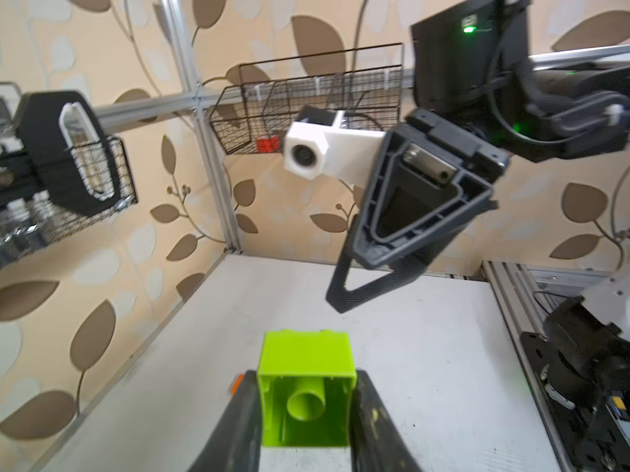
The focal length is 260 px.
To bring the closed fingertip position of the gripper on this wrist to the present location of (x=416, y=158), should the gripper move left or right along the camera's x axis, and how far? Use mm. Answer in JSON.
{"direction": "right", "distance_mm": 64}

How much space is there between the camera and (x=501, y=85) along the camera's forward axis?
0.202 m

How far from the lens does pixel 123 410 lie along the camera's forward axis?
0.436 m

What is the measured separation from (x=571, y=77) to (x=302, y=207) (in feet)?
1.944

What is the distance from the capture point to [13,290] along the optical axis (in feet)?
1.185

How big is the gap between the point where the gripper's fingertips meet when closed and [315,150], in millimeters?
158

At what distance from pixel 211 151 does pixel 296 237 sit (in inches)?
13.06

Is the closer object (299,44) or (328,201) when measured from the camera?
(299,44)

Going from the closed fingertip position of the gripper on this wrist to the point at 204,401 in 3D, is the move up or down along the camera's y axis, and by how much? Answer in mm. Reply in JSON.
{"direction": "down", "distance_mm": 212}

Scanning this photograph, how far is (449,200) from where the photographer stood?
0.497 feet

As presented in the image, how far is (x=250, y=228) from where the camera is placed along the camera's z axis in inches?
32.97

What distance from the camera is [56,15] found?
0.390 meters

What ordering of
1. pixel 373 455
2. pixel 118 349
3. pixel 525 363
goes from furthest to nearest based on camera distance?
1. pixel 118 349
2. pixel 525 363
3. pixel 373 455

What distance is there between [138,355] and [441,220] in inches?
24.37

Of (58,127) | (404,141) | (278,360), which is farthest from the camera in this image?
(58,127)

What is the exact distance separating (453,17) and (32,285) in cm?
59.6

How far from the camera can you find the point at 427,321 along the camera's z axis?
0.539 m

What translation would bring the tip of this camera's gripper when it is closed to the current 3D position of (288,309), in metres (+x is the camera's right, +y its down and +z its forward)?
(-0.057, 0.106, 0.497)

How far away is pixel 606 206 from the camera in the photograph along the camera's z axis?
1.826 ft

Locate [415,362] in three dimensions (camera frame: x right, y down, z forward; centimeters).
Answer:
(17.7, 20.8, 47.2)

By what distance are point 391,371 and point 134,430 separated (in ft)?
1.403

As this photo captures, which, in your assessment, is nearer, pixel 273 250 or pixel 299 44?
pixel 299 44

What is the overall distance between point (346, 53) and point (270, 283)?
512mm

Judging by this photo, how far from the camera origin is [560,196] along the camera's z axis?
57.0cm

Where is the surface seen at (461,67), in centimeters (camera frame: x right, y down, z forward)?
(10.5, -11.4, 19.4)

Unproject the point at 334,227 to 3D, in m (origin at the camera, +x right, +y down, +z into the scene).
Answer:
(0.055, -0.021, 0.753)

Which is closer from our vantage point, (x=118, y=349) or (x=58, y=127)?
(x=58, y=127)
